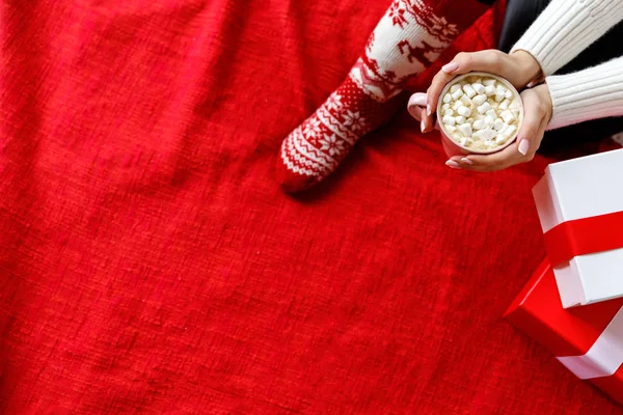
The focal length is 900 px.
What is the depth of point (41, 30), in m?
1.228
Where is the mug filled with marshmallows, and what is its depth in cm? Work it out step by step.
Location: (479, 114)
Edge pixels: (442, 140), (514, 88)
Size in pixels = sqrt((514 - 442)^2 + (140 - 88)^2) = 89 px
Actual size: about 9.3 cm
Distance = focal length * actual size / size in pixels = 900 * 9.3 / 89 = 94.0 cm
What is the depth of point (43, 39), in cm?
122.5
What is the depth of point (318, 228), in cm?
118.1
